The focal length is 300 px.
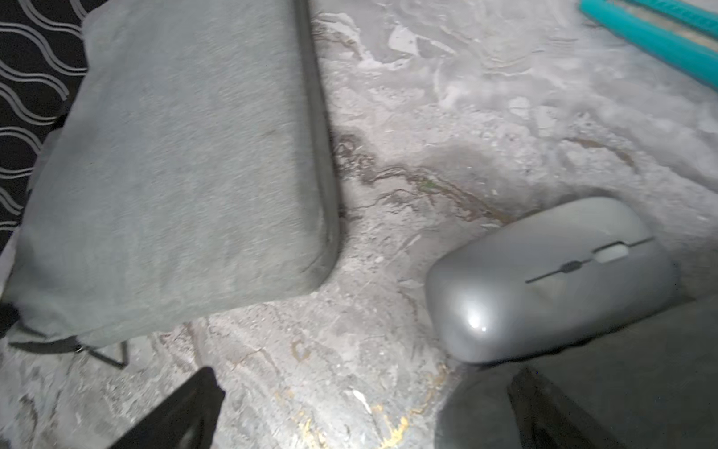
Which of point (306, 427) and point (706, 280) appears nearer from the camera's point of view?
point (706, 280)

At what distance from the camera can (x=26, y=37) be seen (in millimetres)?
420

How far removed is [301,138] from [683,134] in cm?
22.8

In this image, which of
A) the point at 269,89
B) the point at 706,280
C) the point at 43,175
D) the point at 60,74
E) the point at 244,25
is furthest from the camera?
the point at 60,74

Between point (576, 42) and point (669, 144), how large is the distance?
0.08 m

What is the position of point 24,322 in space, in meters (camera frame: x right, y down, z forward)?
(-0.291, 0.079, 0.278)

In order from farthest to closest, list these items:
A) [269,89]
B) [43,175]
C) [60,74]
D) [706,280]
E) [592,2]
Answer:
[60,74], [43,175], [269,89], [592,2], [706,280]

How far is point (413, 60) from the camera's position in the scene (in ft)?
0.77

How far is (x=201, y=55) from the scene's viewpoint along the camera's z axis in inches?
11.55

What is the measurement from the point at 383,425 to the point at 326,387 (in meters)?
0.04

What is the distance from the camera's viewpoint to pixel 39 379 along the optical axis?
11.99 inches

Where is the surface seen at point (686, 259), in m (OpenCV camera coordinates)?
(0.156, 0.015, 0.135)

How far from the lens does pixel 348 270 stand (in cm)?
20.5

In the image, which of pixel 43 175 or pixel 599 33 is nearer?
pixel 599 33

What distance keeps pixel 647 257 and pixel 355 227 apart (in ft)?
0.51

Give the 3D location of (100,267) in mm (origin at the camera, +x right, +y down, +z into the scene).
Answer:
(-208, 32, 254)

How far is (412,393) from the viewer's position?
169 millimetres

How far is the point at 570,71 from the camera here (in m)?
0.18

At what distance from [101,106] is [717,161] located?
1.664ft

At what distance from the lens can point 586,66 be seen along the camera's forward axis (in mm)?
179

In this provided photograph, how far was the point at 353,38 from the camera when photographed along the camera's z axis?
0.27 m

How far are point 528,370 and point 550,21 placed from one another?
219 millimetres

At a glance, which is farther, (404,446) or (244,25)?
(244,25)
